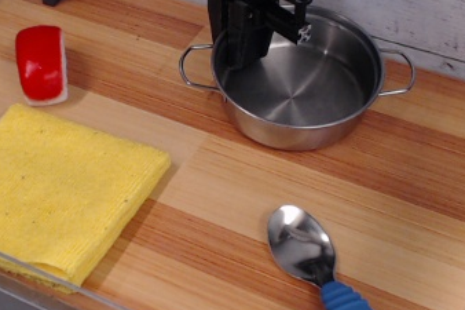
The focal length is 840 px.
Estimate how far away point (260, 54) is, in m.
0.515
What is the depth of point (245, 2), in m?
0.474
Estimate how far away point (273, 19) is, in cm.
47.3
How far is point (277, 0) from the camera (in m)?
0.484
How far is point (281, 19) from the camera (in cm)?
46.7
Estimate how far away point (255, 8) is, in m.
0.475
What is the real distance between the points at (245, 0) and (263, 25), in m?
0.021
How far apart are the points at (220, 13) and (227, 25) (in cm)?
1.2
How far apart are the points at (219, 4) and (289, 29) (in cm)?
5.1
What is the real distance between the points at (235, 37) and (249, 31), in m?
0.013
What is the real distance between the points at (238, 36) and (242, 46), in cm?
0.6
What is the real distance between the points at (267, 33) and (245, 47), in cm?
2.2
